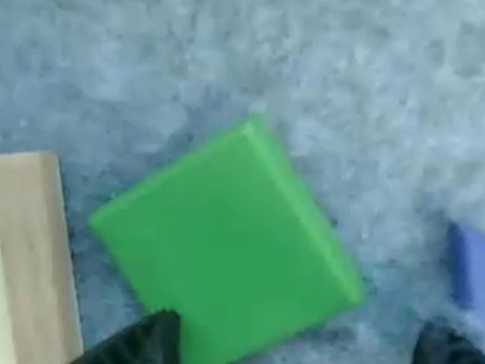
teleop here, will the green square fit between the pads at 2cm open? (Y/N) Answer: N
